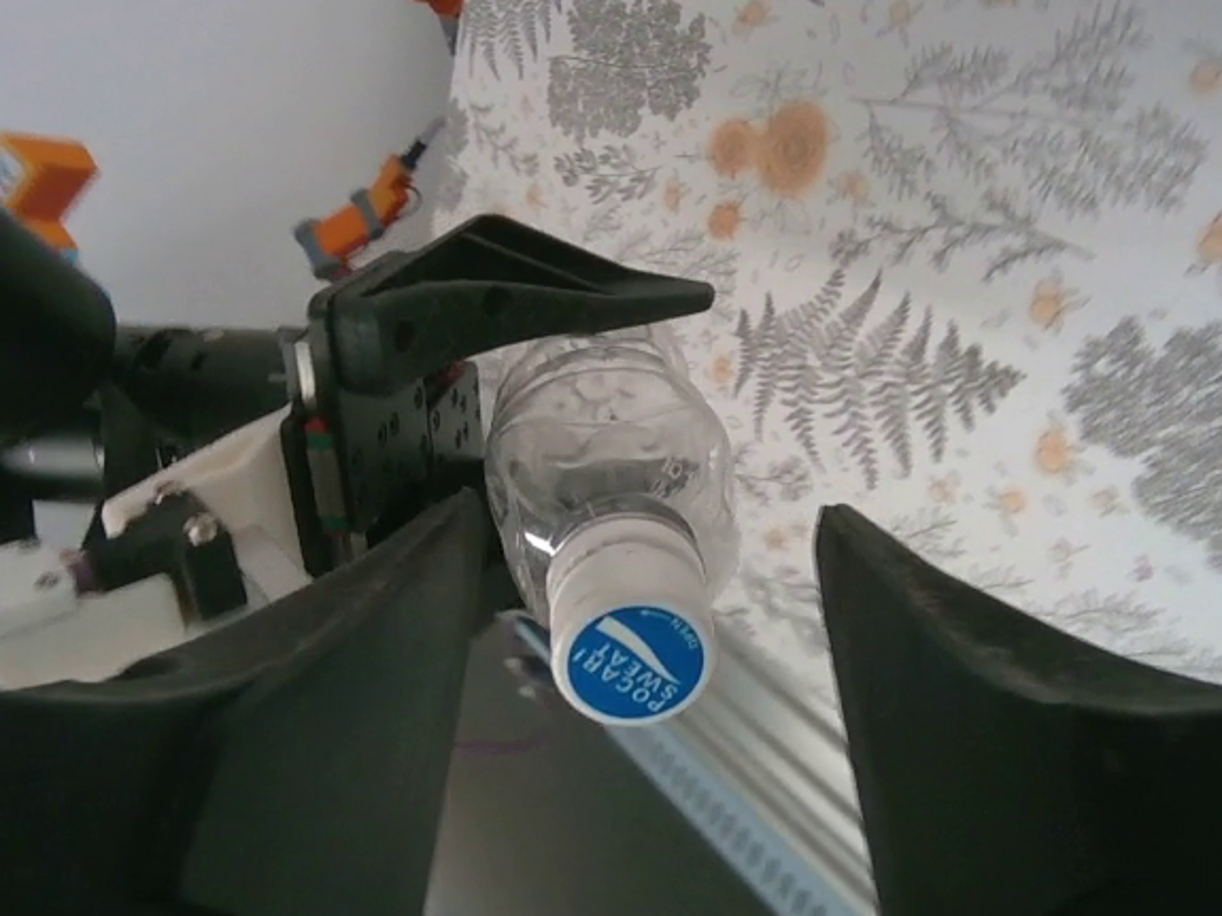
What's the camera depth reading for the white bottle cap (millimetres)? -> 145 mm.
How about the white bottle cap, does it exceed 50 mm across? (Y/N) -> N
